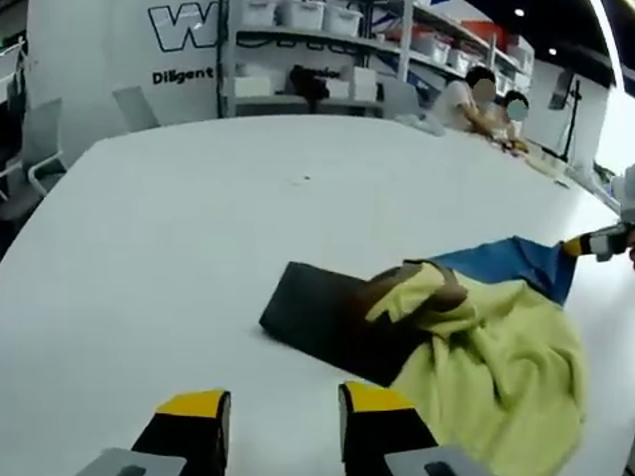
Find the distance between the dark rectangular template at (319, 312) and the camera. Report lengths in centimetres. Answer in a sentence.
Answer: The dark rectangular template at (319, 312) sits 20.6 cm from the camera.
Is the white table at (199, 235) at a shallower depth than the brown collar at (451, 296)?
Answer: no
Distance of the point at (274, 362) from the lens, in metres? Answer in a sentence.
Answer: The point at (274, 362) has a depth from the camera of 0.176 m.
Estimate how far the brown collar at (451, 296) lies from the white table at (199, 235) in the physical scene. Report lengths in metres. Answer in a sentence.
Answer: The direct distance between the white table at (199, 235) and the brown collar at (451, 296) works out to 0.251 m.
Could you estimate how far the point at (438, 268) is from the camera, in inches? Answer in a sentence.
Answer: From the viewpoint of this photo, the point at (438, 268) is 8.1 in away.
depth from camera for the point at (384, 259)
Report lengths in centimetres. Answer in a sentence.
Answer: In camera coordinates, the point at (384, 259) has a depth of 28.8 cm.
